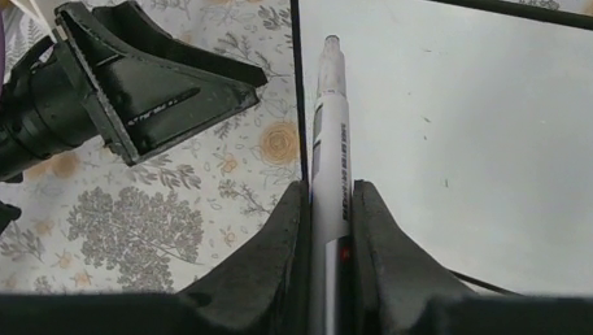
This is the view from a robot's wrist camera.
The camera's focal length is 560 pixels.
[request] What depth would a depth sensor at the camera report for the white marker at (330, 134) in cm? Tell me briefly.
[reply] Looks like 14.7 cm.
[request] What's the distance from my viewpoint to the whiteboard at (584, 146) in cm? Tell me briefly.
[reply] 29.1 cm.
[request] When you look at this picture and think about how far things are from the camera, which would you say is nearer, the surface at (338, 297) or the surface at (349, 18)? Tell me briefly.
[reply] The surface at (338, 297), by the look of it.
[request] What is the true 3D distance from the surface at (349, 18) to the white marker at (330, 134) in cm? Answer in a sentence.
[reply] It's about 19.0 cm.
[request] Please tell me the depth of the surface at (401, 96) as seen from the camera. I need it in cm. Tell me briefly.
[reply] Roughly 33.4 cm.
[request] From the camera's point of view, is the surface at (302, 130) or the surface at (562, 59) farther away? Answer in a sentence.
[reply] My answer is the surface at (302, 130).
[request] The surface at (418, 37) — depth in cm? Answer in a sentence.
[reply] It's roughly 30.3 cm from the lens.
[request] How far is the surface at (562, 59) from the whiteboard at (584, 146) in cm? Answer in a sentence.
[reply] It comes to 5.3 cm.
